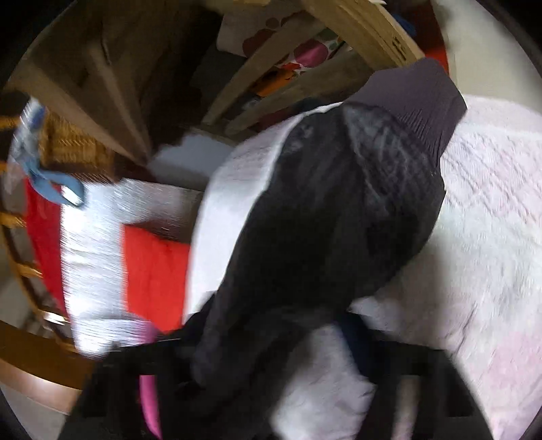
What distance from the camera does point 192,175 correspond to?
809 mm

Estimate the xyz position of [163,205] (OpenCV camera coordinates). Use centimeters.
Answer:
(-44.7, -13.1, 74.9)

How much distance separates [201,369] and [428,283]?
0.375ft

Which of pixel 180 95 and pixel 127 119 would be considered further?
pixel 180 95

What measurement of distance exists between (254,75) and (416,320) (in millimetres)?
477

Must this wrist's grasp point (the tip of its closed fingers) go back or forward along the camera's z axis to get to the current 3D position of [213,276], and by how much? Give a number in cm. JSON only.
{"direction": "forward", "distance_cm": 24.3}

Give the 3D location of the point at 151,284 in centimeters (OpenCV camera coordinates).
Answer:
(-45.6, 17.4, 66.5)

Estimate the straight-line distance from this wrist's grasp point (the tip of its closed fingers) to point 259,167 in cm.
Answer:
20.2

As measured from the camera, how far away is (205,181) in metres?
0.844

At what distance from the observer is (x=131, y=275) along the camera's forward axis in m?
0.689

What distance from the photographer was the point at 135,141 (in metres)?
0.291

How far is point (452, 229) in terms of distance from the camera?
7.8 centimetres

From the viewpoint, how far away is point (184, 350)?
0.064 meters

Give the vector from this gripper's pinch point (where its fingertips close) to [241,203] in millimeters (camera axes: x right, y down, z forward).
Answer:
(-51, -88, 179)

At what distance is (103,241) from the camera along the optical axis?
653 millimetres

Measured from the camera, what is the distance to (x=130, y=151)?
0.339 metres

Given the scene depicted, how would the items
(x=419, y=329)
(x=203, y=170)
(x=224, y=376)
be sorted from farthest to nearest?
(x=203, y=170)
(x=419, y=329)
(x=224, y=376)

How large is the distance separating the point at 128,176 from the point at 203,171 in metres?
0.329

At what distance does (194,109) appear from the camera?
0.653m

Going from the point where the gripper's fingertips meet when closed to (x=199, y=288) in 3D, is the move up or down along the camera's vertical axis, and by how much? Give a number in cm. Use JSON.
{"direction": "down", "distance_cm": 8.6}

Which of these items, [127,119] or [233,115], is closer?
[127,119]

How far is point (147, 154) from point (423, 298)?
64.1 centimetres

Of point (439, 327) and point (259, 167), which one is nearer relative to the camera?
point (439, 327)

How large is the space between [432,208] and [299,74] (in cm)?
48.3

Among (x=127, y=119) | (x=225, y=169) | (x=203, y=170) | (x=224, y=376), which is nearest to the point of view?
(x=224, y=376)

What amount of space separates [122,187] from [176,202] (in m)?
0.246

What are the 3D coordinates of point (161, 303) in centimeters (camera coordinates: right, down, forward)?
(-41.7, 24.3, 66.2)
